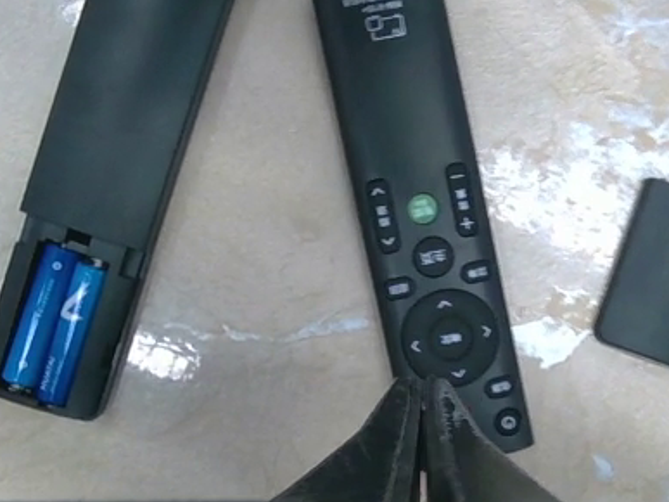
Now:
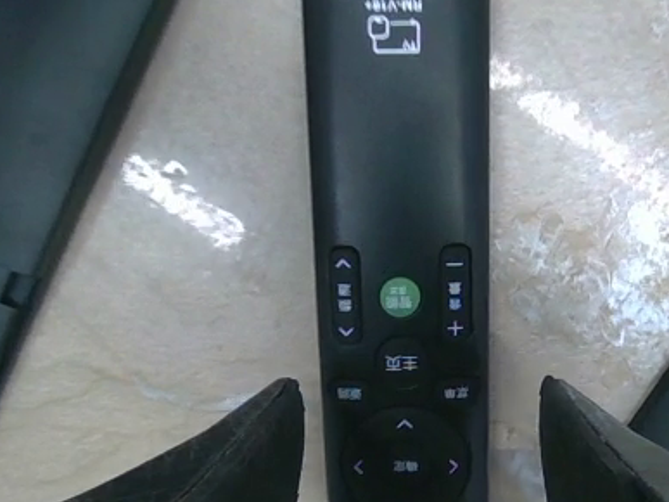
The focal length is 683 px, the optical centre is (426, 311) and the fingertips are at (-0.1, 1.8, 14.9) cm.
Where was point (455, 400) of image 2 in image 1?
[478, 278]
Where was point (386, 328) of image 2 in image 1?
[417, 233]
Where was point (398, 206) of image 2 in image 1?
[409, 144]
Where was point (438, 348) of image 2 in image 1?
[458, 241]
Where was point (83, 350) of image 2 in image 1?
[182, 312]
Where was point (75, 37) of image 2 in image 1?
[160, 67]
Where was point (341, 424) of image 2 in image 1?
[397, 315]
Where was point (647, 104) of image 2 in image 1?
[564, 52]
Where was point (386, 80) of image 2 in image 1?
[385, 58]
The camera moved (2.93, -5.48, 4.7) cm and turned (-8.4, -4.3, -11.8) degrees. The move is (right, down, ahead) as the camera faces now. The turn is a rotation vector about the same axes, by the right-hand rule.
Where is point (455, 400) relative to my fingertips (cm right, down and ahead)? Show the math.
In image 1: (478, 278)
Lens distortion: small
Corrected for the turn = (478, 278) rotated by (8.4, 4.3, 11.8) degrees = (547, 193)
Shift in y = 193 - 400 = -207 px
Pixels from centre = 193 - 311 = -118 px
Depth = (focal length × move down - pixels from centre × move ahead) / shift = (683 × (-5.48) - (-118) × 4.7) / (-207) = (-3742.84 - (-554.6)) / (-207) = -3188.24 / (-207) = 15.4 cm
Right of the camera = (x - centre x) × depth / focal length = (455 - 426) × 15.4 / 683 = 0.7 cm
Down from the camera = (y - centre y) × depth / focal length = (400 - 311) × 15.4 / 683 = 2.0 cm
Offset = (right, down, depth) - fingertips = (0.7, 2.0, 15.4) - (-0.1, 1.8, 14.9) = (0.8, 0.2, 0.5) cm
Would closing now pinch that exact spot? yes
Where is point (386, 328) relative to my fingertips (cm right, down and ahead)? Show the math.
In image 1: (417, 233)
Lens distortion: small
Corrected for the turn = (417, 233) rotated by (8.4, 4.3, 11.8) degrees = (496, 135)
Shift in y = 135 - 328 = -193 px
Pixels from centre = 135 - 311 = -176 px
Depth = (focal length × move down - pixels from centre × move ahead) / shift = (683 × (-5.48) - (-176) × 4.7) / (-193) = (-3742.84 - (-827.2)) / (-193) = -2915.64 / (-193) = 15.1 cm
Right of the camera = (x - centre x) × depth / focal length = (386 - 426) × 15.1 / 683 = -0.9 cm
Down from the camera = (y - centre y) × depth / focal length = (328 - 311) × 15.1 / 683 = 0.4 cm
Offset = (right, down, depth) - fingertips = (-0.9, 0.4, 15.1) - (-0.1, 1.8, 14.9) = (-0.8, -1.4, 0.2) cm
Would closing now pinch that exact spot? maybe
